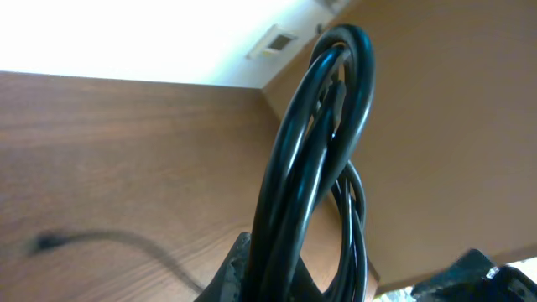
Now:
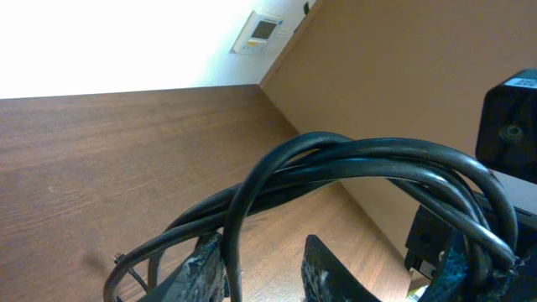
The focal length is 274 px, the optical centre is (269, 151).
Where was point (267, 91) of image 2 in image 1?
[268, 96]
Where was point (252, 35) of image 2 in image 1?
[269, 46]
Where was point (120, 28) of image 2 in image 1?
[159, 24]
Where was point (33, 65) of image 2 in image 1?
[74, 47]
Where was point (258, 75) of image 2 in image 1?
[263, 80]
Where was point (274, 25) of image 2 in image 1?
[289, 39]
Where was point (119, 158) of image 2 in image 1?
[140, 145]
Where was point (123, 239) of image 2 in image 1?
[143, 223]
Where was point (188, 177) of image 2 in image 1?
[199, 171]
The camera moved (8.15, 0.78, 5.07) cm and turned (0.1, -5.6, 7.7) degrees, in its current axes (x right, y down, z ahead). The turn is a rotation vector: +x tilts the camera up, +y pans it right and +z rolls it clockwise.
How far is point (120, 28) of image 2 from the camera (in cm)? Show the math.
In image 1: (159, 24)
Lens distortion: small
With the camera's turn undone = (159, 24) rotated by (-0.1, 5.6, -7.7) degrees = (174, 43)
Parallax in x = 174 - 120 = 54 px
Pixels from centre = 174 - 269 = -95 px
Depth = (focal length * move right - pixels from centre * move ahead) / parallax = (274 * 8.15 - (-95) * 5.07) / 54 = (2233.1 - (-481.65)) / 54 = 2714.75 / 54 = 50.3 cm
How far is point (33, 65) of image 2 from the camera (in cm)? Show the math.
In image 1: (74, 47)
Lens distortion: small
With the camera's turn undone = (74, 47) rotated by (-0.1, 5.6, -7.7) degrees = (101, 78)
Parallax in x = 101 - 33 = 68 px
Pixels from centre = 101 - 269 = -168 px
Depth = (focal length * move right - pixels from centre * move ahead) / parallax = (274 * 8.15 - (-168) * 5.07) / 68 = (2233.1 - (-851.76)) / 68 = 3084.86 / 68 = 45.4 cm
